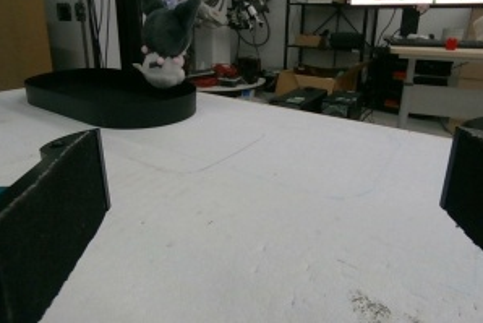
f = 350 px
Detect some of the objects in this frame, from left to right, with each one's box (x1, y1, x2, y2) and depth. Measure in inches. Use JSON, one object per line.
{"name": "black oval tray", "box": [24, 68, 196, 128], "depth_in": 21.4}
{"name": "cardboard box", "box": [276, 63, 366, 96], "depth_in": 100.0}
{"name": "cardboard box", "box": [295, 34, 326, 49], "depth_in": 123.1}

